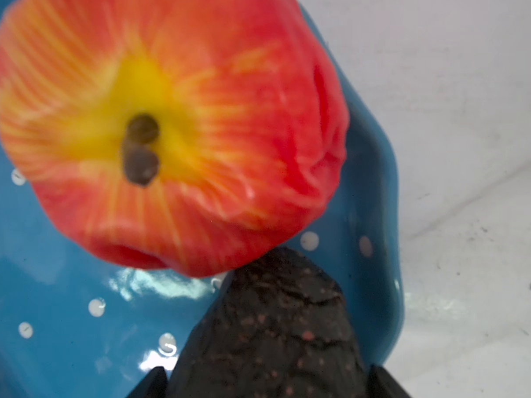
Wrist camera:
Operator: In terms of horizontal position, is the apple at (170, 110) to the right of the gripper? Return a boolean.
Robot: false
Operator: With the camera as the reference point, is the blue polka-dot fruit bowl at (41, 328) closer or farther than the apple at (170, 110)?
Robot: farther
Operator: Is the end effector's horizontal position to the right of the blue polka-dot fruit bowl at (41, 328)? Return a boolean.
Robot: true
